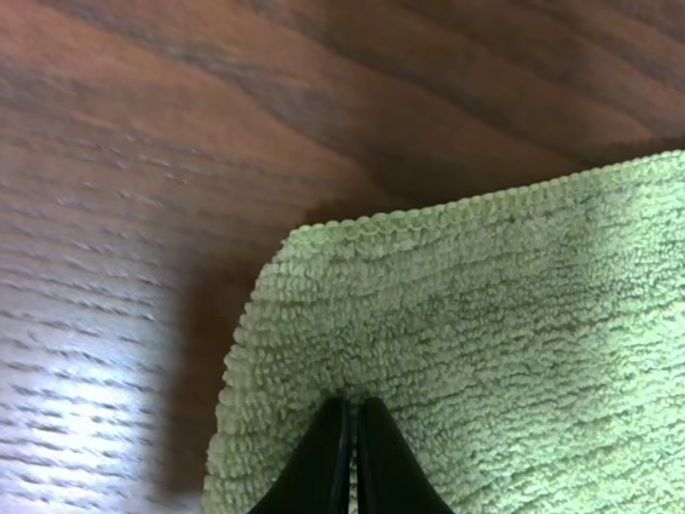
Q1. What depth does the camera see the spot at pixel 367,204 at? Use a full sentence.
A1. The spot at pixel 367,204 lies at roughly 98 mm from the camera.

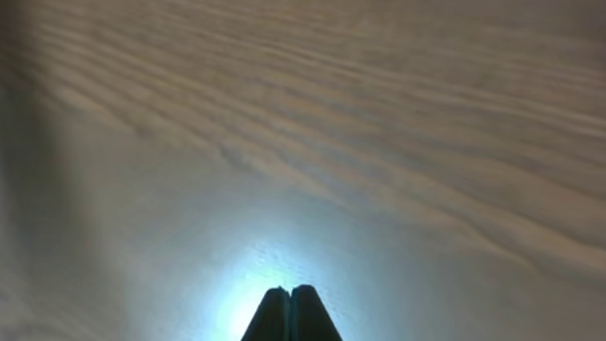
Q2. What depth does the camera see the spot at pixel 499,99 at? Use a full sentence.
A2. The spot at pixel 499,99 lies at roughly 249 mm from the camera.

